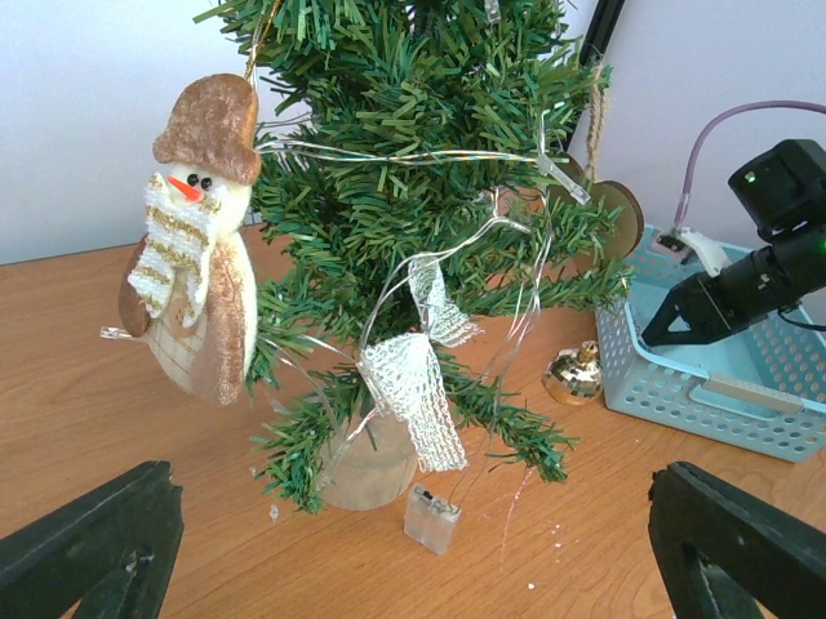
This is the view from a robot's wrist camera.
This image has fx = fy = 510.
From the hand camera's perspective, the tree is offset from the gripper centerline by 7.2 cm up.
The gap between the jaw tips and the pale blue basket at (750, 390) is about 43.7 cm.
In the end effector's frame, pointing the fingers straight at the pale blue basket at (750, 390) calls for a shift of 28.4 cm right and 16.6 cm down.
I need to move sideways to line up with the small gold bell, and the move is 9.9 cm right.
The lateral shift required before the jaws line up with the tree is 0.7 cm left.
